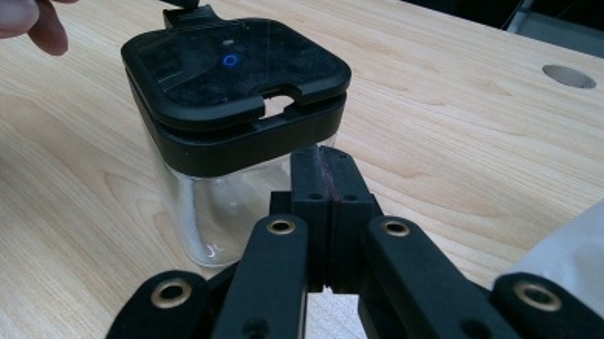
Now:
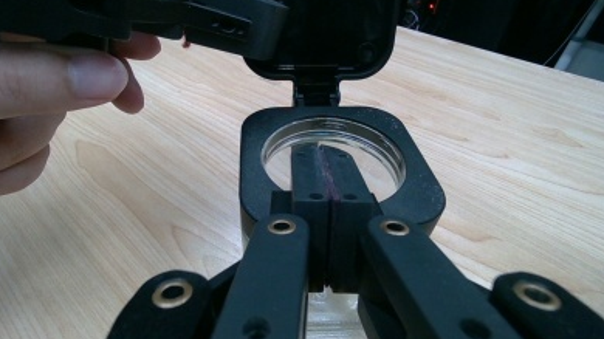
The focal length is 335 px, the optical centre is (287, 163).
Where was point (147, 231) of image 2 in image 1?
[77, 179]
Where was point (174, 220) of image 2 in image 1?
[106, 167]
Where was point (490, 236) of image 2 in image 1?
[420, 172]
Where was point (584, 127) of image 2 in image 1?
[514, 78]
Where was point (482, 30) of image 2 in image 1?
[437, 0]
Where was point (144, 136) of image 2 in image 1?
[77, 89]
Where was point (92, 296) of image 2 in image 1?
[14, 242]
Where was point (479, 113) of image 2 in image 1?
[420, 66]
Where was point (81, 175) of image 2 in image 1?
[3, 128]
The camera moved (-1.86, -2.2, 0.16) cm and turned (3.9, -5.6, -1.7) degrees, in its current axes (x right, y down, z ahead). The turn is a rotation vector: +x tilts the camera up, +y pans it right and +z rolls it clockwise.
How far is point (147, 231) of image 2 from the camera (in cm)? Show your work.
Same point in image 1: (77, 179)
Lens distortion: small
Without the rotation = (77, 179) rotated by (-3.9, 5.6, 1.7) degrees = (119, 195)
Disparity in y = 195 − 231 = -36 px
Pixels from centre = 195 − 163 = 32 px
Depth = (focal length × move down − pixels from centre × move ahead) ÷ disparity = (335 × (-2.2) − 32 × 0.16) ÷ (-36) = (-737 − 5.12) ÷ (-36) = -742.12 ÷ (-36) = 20.6 cm
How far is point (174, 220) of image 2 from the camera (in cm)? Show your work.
Same point in image 1: (106, 167)
Lens distortion: small
Without the rotation = (106, 167) rotated by (-3.9, 5.6, 1.7) degrees = (146, 184)
Disparity in y = 184 − 220 = -36 px
Pixels from centre = 184 − 163 = 21 px
Depth = (focal length × move down − pixels from centre × move ahead) ÷ disparity = (335 × (-2.2) − 21 × 0.16) ÷ (-36) = (-737 − 3.36) ÷ (-36) = -740.36 ÷ (-36) = 20.6 cm
